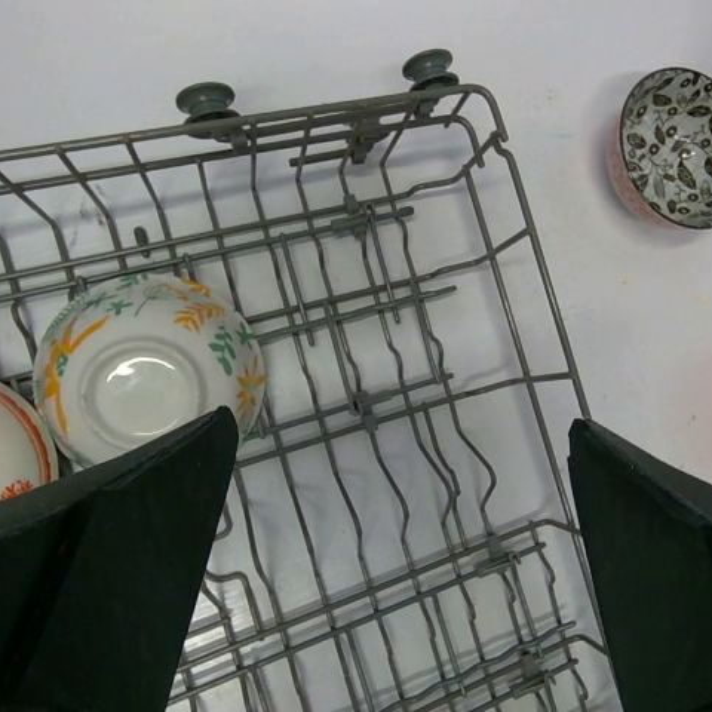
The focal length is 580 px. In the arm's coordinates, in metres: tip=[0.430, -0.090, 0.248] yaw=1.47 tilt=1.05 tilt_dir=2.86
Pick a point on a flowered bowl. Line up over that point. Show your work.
Flowered bowl: at (2, 445)
Spot straight below the gripper: (310, 435)
Offset right in the picture ≈ -0.153 m
Offset up in the picture ≈ -0.007 m
Picture right, in the arm's axes = (cos(yaw), sin(yaw)) = (cos(1.47), sin(1.47)) = (0.101, 0.995)
Picture up, in the arm's axes = (-sin(yaw), cos(yaw)) = (-0.995, 0.101)
Move = offset right × picture right + offset up × picture up = -0.153 × (0.101, 0.995) + (-0.007) × (-0.995, 0.101) = (-0.008, -0.153) m
New position = tip + move = (0.430, -0.090) + (-0.008, -0.153) = (0.422, -0.243) m
Distance to move = √((-0.008)² + (-0.153)²) = 0.153 m
Lined up to begin with (within 0.02 m)? 0.153 ≥ 0.02, so no
